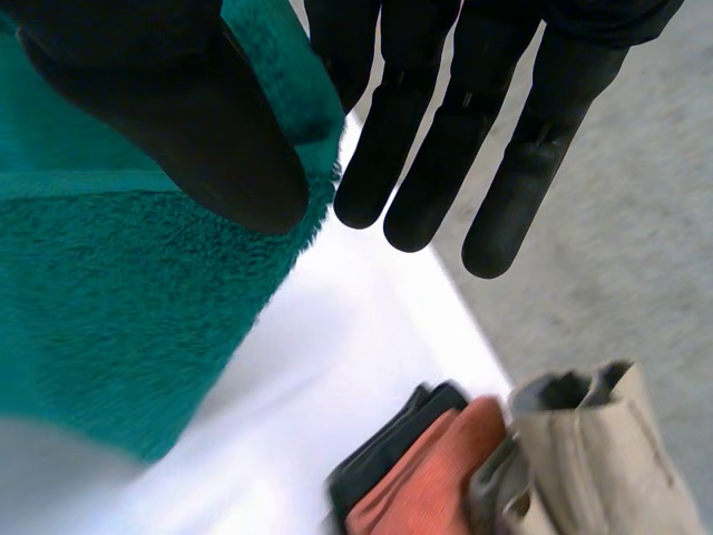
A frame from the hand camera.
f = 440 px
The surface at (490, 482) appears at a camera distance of 11.1 inches.
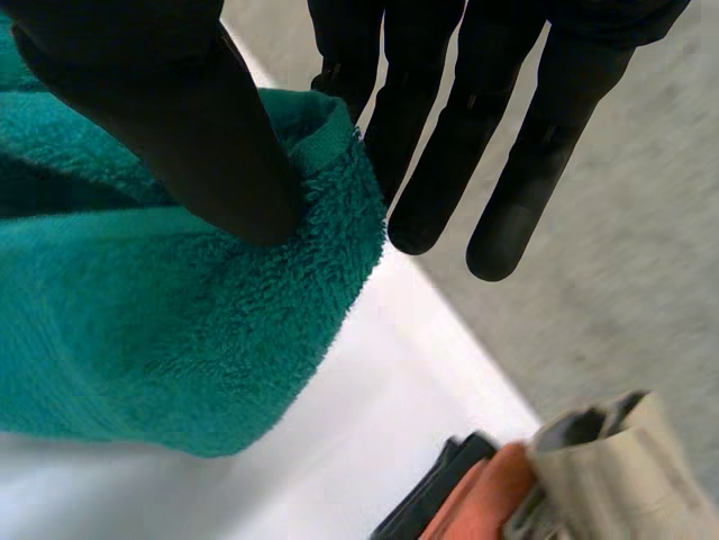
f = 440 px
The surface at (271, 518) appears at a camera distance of 11.7 inches.
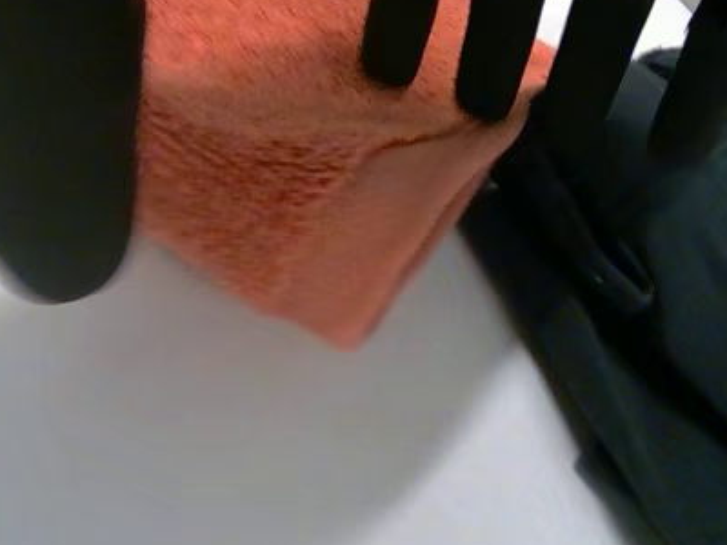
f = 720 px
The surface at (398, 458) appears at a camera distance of 5.5 inches.
